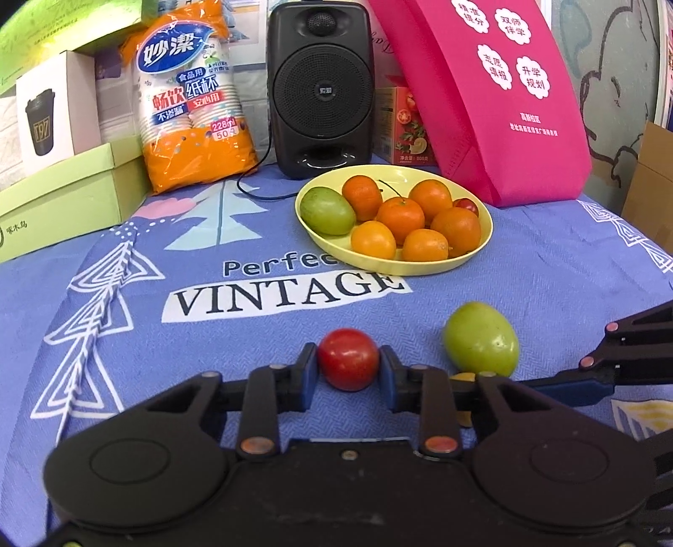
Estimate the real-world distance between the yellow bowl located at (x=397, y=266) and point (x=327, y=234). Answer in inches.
About 2.7 inches.
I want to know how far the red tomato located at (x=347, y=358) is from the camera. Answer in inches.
About 5.2 inches.
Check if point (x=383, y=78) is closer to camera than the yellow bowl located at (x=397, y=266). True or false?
False.
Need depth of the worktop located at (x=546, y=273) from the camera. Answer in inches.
About 9.2 inches.
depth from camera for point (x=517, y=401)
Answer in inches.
About 3.1 inches.
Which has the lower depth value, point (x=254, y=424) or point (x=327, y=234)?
Point (x=254, y=424).
